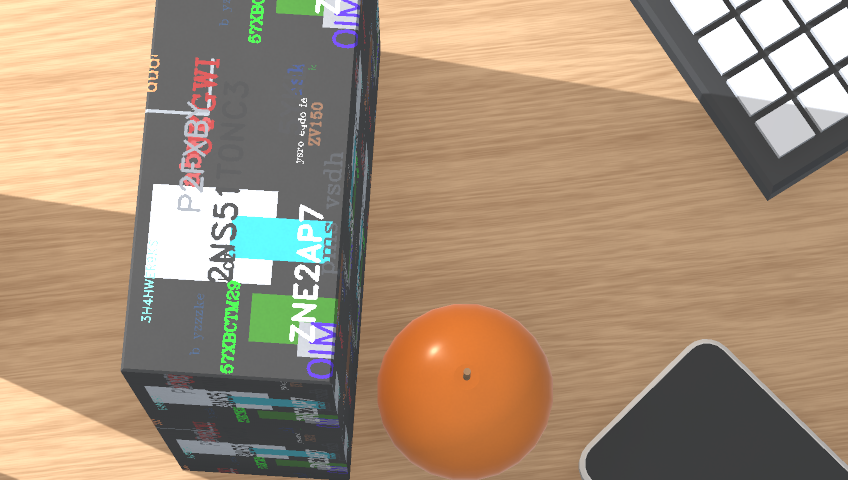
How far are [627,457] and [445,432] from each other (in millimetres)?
80

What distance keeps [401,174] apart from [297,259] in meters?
0.214

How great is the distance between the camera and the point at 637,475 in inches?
35.06

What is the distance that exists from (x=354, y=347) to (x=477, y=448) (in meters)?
0.056

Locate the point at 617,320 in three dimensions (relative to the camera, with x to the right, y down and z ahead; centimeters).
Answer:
(7.2, 3.0, 91.3)

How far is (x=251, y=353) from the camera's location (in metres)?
0.709

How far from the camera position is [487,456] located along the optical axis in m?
0.855

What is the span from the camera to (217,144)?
72.4 cm

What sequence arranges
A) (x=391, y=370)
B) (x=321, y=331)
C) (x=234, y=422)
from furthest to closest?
(x=391, y=370) > (x=234, y=422) > (x=321, y=331)

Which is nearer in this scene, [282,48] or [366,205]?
[282,48]

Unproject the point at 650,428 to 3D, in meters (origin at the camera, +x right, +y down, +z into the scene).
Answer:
(0.082, 0.069, 0.895)

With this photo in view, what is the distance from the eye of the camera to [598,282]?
0.916 m

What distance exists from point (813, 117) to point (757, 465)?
0.131 meters

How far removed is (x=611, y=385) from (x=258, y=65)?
0.778 feet

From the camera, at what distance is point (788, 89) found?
91.9 cm

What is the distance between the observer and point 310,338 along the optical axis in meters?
0.711

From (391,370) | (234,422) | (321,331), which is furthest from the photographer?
(391,370)

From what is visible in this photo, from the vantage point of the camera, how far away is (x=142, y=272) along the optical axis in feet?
2.346

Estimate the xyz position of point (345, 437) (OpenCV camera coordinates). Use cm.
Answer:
(-2.7, 6.7, 83.3)

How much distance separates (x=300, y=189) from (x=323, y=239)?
0.017 m

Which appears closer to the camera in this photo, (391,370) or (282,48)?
(282,48)

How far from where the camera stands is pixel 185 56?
2.397ft

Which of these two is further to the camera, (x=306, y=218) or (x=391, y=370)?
(x=391, y=370)
